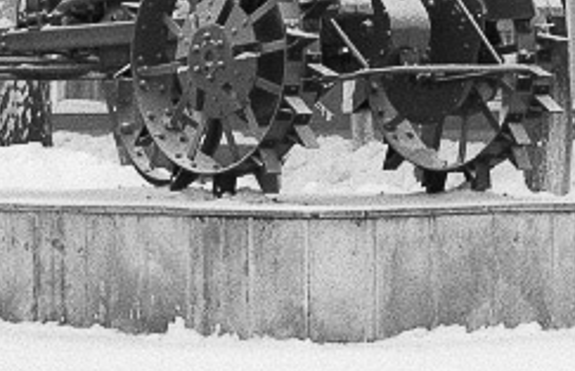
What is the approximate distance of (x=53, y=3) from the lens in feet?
52.4

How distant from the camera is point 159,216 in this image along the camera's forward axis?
1333cm

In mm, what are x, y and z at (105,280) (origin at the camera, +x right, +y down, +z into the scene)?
(-926, 482, 13641)

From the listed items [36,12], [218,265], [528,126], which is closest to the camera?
[218,265]

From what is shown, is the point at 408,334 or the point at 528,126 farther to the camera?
the point at 528,126

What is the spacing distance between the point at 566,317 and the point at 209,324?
6.23 feet

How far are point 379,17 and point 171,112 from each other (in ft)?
3.99

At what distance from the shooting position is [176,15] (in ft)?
47.3

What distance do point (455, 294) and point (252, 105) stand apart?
4.73 ft

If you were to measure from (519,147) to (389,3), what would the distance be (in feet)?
4.01

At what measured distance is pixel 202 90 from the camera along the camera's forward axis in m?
14.0

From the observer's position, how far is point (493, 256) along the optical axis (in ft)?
44.4

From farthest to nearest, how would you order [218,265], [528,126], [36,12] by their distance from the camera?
[528,126] > [36,12] > [218,265]

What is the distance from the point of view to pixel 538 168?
2120 cm

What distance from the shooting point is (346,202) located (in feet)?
46.1

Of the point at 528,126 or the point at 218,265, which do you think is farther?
the point at 528,126

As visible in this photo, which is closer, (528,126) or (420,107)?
(420,107)

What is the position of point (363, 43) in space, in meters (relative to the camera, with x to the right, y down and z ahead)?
(0.41, -0.76, 14.40)

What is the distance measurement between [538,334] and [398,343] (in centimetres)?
89

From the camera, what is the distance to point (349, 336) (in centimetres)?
1295

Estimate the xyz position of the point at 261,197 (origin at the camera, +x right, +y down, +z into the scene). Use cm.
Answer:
(-13, 6, 1393)

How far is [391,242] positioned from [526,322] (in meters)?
1.04

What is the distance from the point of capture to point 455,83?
49.0 ft
